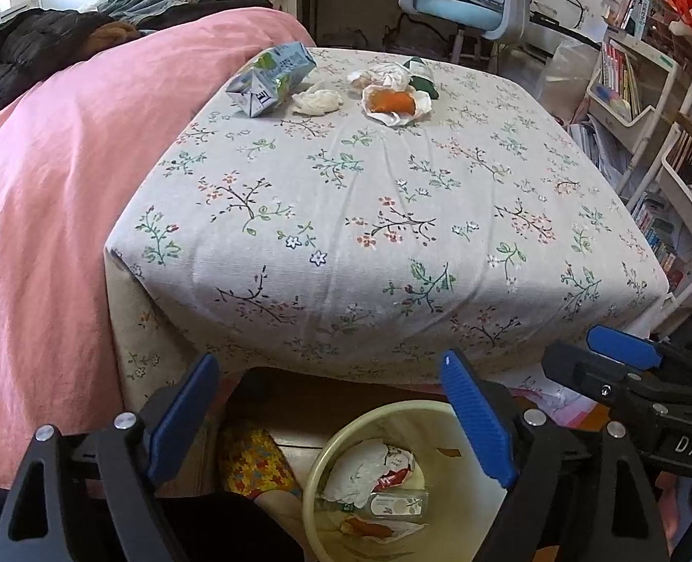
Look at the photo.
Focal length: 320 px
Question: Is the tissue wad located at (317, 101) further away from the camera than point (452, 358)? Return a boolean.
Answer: true

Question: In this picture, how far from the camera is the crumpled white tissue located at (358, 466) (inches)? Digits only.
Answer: 15.7

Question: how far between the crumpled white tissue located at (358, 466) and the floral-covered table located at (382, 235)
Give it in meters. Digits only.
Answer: 0.362

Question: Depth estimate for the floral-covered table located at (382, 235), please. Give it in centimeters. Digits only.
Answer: 18.9

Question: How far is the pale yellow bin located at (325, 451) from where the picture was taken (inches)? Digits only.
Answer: 10.3

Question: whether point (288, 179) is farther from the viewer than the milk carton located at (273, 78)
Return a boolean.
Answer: false

